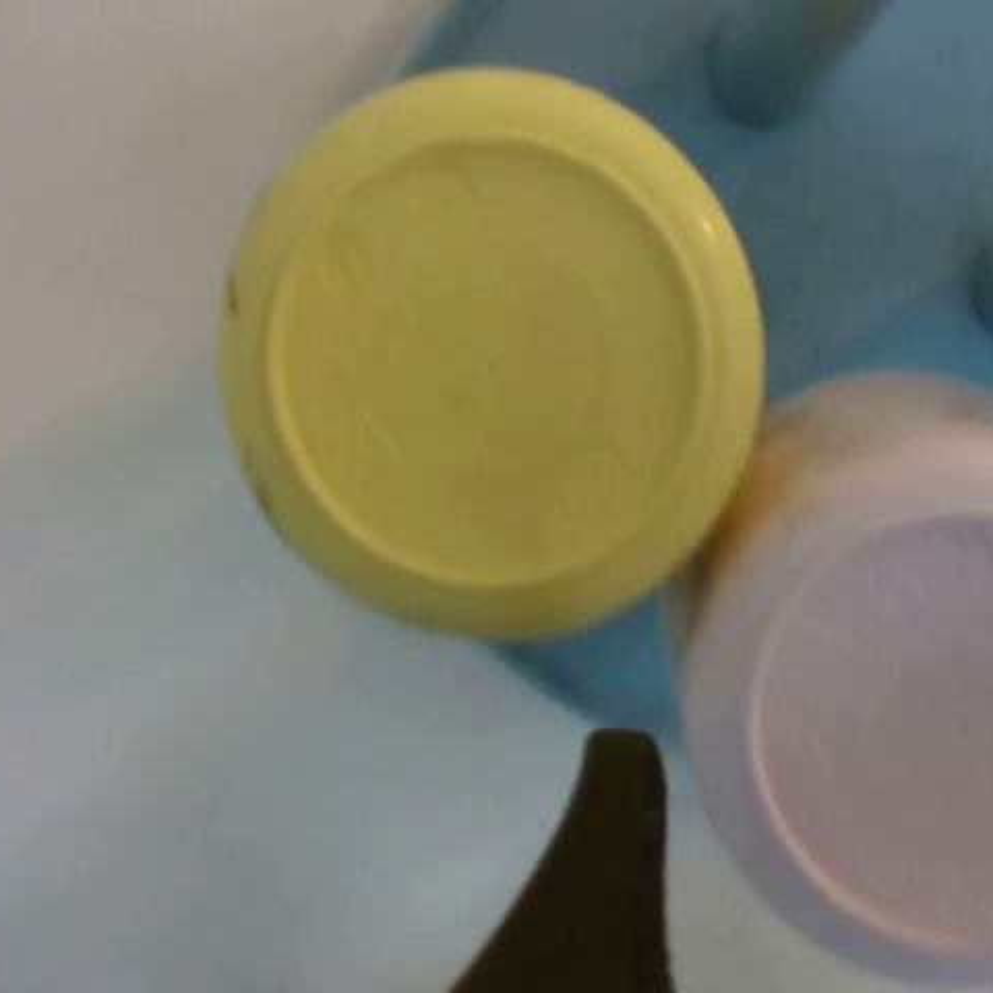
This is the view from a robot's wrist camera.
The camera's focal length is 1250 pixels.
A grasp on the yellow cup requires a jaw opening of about 0.06 m.
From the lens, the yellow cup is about 0.12 m away.
